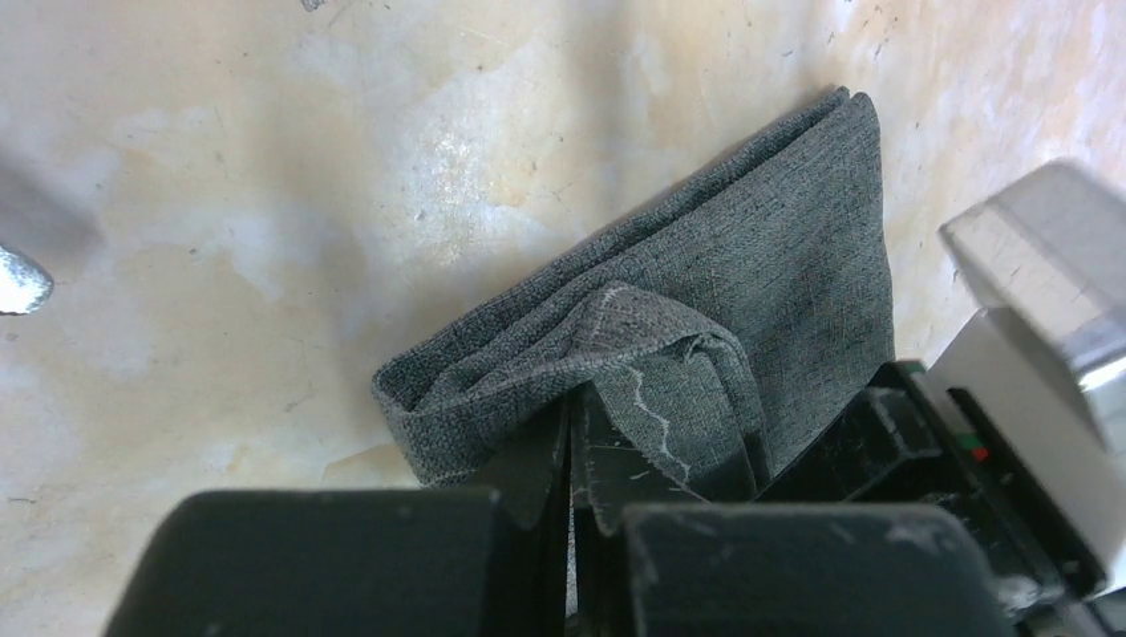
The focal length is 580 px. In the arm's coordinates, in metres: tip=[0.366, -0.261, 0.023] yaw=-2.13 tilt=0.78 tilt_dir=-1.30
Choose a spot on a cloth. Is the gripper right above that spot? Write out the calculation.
Cloth: at (631, 308)
Spot straight below the gripper: (557, 383)
Offset right in the picture ≈ 0.015 m
Offset up in the picture ≈ 0.021 m
Picture right, in the arm's axes = (cos(yaw), sin(yaw)) = (cos(-2.13), sin(-2.13)) = (-0.531, -0.848)
Picture up, in the arm's axes = (-sin(yaw), cos(yaw)) = (0.848, -0.531)
Move = offset right × picture right + offset up × picture up = 0.015 × (-0.531, -0.848) + 0.021 × (0.848, -0.531) = (0.010, -0.024) m
New position = tip + move = (0.366, -0.261) + (0.010, -0.024) = (0.376, -0.285) m
Distance to move = √(0.010² + (-0.024)²) = 0.026 m
Lined up (within 0.02 m)? 0.026 ≥ 0.02, so no
